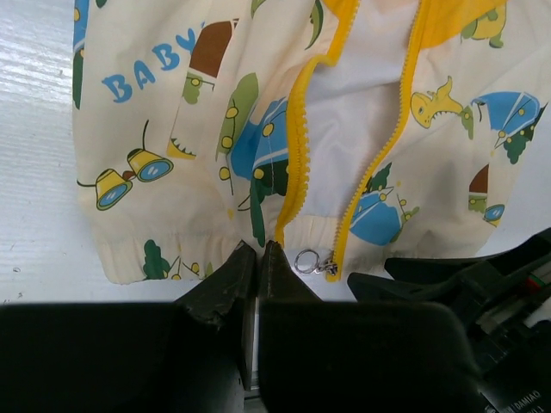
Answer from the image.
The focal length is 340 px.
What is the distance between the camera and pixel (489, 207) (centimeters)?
~30.0 cm.
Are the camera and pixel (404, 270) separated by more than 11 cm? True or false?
True.
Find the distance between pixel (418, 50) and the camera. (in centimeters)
~23.6 cm.
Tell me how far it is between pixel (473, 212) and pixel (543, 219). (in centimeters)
~16.3 cm.
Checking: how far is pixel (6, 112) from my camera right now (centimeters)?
~16.8 cm.
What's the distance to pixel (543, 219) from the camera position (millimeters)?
~382 mm.
